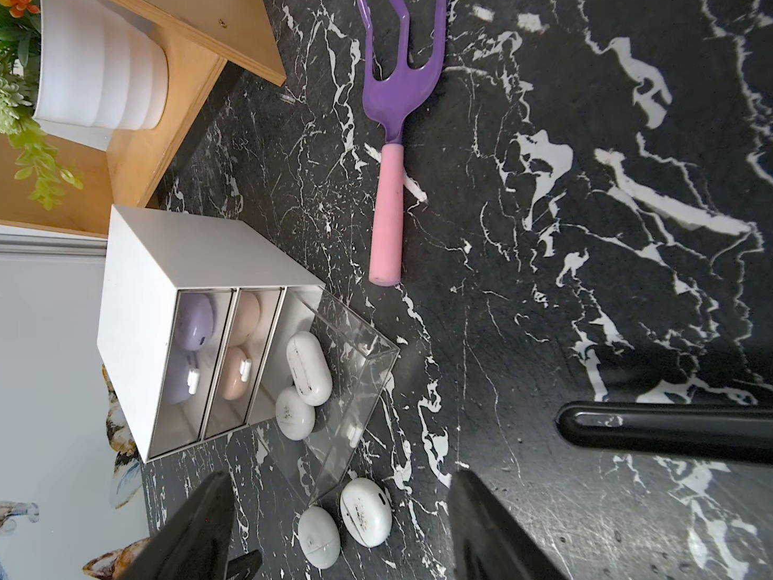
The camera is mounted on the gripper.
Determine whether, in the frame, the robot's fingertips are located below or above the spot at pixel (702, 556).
Above
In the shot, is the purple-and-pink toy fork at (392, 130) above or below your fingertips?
Above
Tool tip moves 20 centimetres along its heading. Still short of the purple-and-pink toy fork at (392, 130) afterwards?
Yes
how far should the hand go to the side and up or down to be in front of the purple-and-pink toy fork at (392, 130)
Right 3.8 centimetres / up 6.5 centimetres
